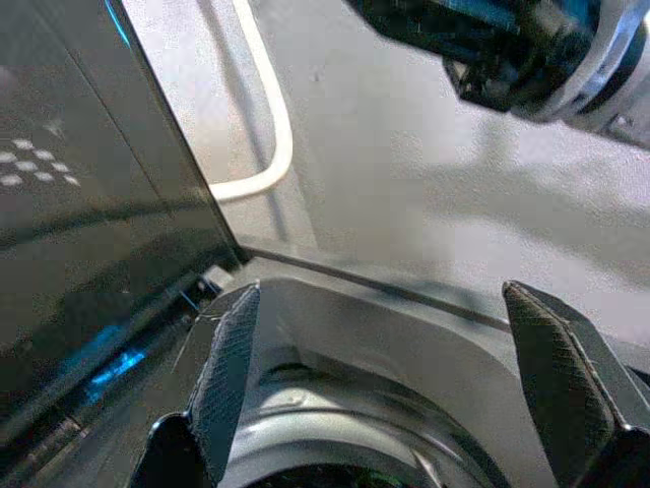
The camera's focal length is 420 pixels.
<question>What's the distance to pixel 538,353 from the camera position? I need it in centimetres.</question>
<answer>9.1</answer>
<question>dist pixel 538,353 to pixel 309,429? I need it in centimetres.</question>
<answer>33.9</answer>
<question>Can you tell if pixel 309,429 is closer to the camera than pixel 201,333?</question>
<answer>No</answer>
